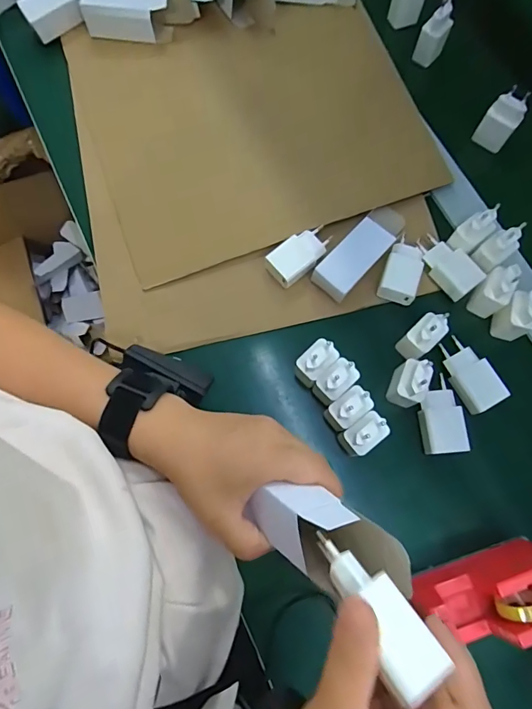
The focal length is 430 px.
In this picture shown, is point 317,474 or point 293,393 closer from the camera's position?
point 317,474

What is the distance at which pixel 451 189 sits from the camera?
1.656ft

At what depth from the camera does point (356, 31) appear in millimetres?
553

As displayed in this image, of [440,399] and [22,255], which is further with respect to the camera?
[22,255]

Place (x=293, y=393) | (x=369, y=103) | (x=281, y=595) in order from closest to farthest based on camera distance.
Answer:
(x=281, y=595), (x=293, y=393), (x=369, y=103)

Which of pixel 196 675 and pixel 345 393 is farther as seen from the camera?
pixel 345 393

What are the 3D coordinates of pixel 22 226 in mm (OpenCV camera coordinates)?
(-513, -270, 903)

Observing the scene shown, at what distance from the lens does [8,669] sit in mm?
157

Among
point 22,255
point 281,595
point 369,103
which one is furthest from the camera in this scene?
point 22,255

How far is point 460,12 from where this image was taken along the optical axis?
52.7 cm

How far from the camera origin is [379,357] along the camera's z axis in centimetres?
48.5

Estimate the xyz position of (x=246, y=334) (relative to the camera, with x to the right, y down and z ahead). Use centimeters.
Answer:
(-2.1, -2.2, 46.8)

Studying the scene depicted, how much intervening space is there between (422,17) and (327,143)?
203 mm

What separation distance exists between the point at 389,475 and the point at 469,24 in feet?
1.895

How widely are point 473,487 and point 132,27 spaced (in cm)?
68.4

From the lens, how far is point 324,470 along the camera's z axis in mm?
273

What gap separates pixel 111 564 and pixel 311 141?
575 mm

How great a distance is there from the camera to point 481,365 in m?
0.440

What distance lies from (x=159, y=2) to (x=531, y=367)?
0.619 m

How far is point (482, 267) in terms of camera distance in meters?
0.458

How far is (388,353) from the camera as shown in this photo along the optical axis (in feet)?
1.586

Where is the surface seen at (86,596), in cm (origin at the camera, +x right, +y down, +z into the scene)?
(-8.0, 10.8, 19.7)

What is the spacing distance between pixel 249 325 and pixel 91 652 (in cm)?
32.4
